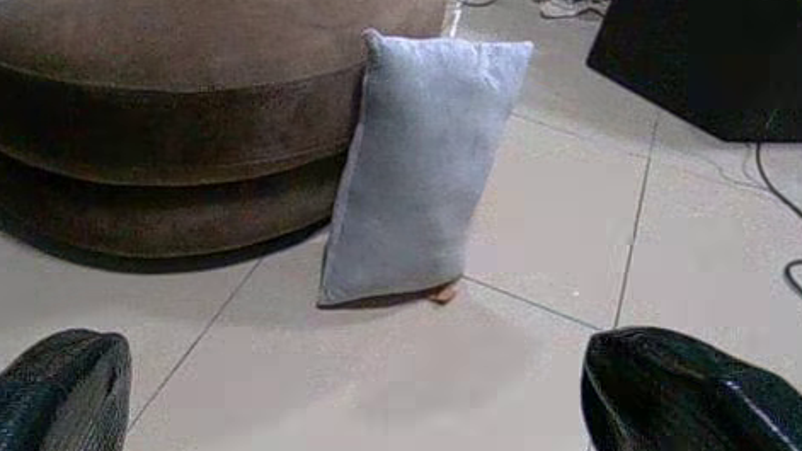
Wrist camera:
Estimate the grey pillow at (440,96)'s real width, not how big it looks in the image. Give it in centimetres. I'd put it at 19.8 centimetres.
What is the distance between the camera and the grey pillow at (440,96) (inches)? Around 35.7 inches.
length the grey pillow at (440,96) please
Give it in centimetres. Around 36.8 centimetres, longest side.
